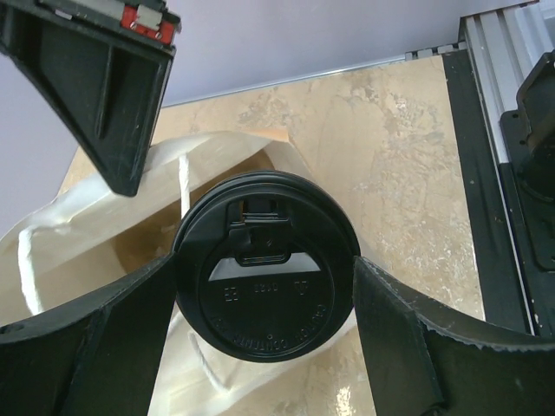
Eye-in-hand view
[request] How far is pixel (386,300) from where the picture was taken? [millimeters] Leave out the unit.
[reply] 96
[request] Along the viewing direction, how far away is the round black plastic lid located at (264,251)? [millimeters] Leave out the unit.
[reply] 142
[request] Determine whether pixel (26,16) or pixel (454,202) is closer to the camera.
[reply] pixel (26,16)
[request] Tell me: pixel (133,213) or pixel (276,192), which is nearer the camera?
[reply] pixel (276,192)
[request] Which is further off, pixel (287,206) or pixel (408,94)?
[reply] pixel (408,94)
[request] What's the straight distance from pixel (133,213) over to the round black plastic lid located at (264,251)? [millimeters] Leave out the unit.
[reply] 105
